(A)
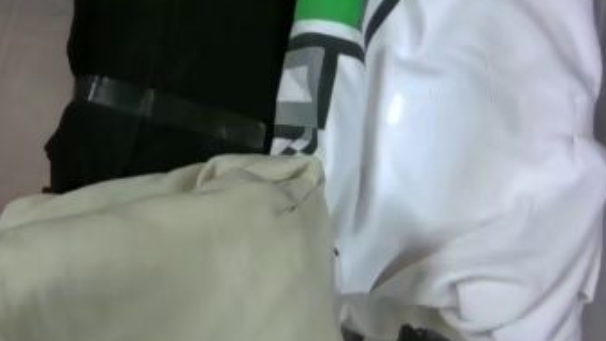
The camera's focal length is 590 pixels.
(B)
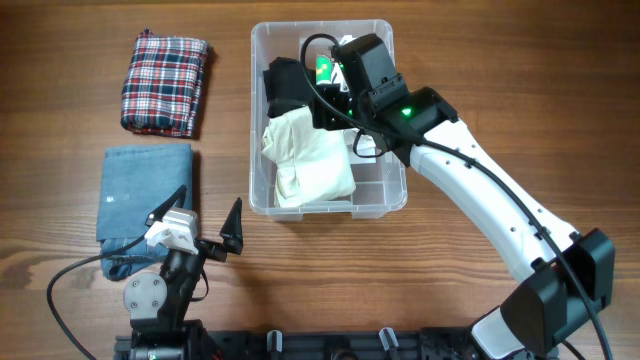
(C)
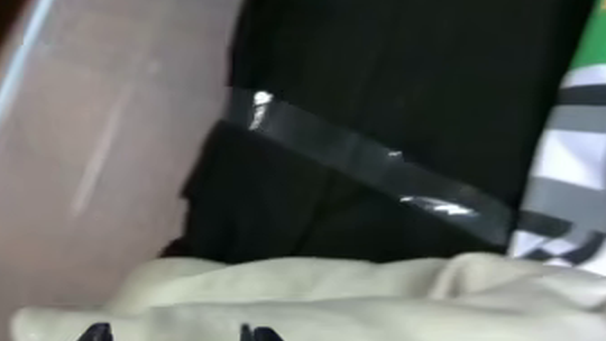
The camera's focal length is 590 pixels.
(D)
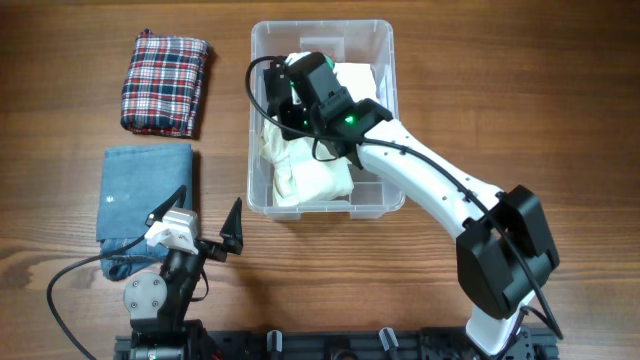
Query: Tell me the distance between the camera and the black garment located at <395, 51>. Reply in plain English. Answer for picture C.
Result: Somewhere near 186 millimetres.
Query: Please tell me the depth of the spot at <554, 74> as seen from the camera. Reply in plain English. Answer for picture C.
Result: Looks like 196 millimetres.
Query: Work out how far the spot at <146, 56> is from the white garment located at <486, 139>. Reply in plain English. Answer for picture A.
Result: The distance is about 144 millimetres.
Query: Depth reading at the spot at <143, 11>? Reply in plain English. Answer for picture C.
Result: Around 153 millimetres.
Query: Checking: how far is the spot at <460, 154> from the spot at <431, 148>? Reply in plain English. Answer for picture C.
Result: They're about 9 millimetres apart.
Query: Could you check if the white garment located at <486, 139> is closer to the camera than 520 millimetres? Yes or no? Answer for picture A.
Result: Yes.
